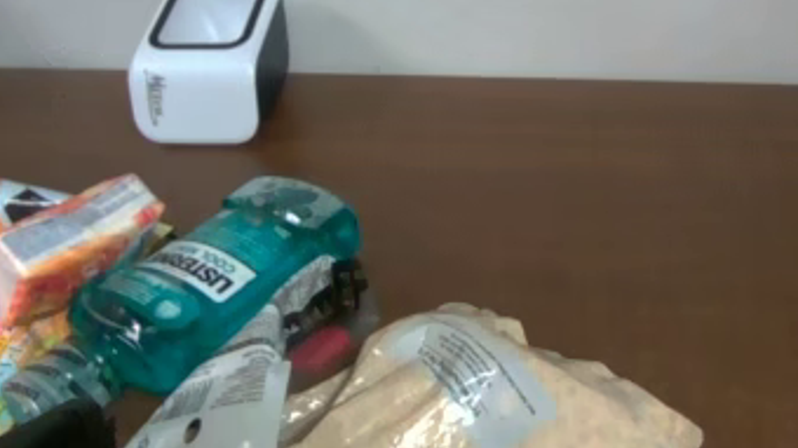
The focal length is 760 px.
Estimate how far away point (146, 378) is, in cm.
32.0
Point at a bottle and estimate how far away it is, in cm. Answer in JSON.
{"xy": [156, 317], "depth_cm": 32.2}
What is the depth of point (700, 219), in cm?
44.4
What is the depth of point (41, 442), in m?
0.080
